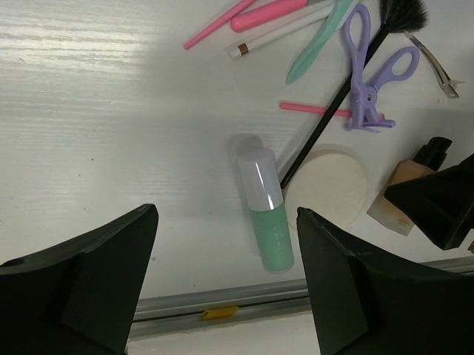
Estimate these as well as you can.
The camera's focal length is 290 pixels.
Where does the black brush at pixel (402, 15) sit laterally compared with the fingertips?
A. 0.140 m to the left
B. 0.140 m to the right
B.
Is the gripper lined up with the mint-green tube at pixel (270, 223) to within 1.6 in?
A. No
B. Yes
A.
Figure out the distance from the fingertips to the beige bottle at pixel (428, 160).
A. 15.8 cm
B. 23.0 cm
B.
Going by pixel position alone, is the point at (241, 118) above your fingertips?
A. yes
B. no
A.
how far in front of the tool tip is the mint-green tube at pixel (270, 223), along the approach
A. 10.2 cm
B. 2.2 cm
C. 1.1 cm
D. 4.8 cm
D.
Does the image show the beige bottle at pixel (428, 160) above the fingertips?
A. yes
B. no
A.
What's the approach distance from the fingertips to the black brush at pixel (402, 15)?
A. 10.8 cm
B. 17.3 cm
B.
